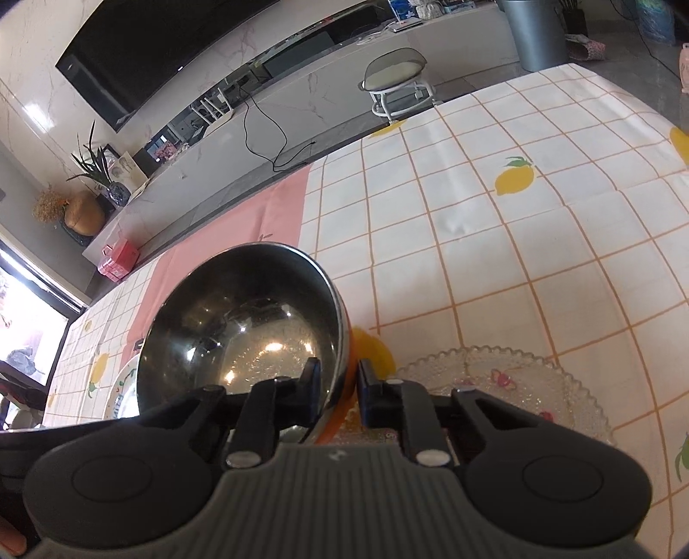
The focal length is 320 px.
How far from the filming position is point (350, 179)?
1.032 feet

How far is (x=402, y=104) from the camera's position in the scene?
3.503 feet

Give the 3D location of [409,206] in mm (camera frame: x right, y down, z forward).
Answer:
(56, -67, 250)

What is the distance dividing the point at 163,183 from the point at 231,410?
6.304ft

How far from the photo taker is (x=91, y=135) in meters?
1.435

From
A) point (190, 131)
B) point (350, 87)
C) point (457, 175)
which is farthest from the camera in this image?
point (190, 131)

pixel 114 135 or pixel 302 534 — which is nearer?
pixel 302 534

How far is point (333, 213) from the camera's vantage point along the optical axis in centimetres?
29.5

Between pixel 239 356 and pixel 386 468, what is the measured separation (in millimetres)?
128

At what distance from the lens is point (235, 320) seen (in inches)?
6.56

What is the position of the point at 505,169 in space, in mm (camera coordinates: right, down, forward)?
(133, -97, 221)

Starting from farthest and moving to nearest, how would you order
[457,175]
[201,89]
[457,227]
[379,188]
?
1. [201,89]
2. [379,188]
3. [457,175]
4. [457,227]

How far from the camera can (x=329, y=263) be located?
25.7 centimetres

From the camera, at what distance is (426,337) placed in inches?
7.21

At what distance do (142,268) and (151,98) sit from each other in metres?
1.561

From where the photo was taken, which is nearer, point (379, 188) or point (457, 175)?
point (457, 175)

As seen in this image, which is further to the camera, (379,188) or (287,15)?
(287,15)

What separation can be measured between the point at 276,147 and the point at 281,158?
6.7 cm

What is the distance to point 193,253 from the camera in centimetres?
41.3

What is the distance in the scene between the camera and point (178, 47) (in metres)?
1.114

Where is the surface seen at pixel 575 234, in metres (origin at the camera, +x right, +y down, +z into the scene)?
(0.150, -0.035, 0.164)

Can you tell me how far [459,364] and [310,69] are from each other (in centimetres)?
150.3

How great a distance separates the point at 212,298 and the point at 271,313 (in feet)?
0.115
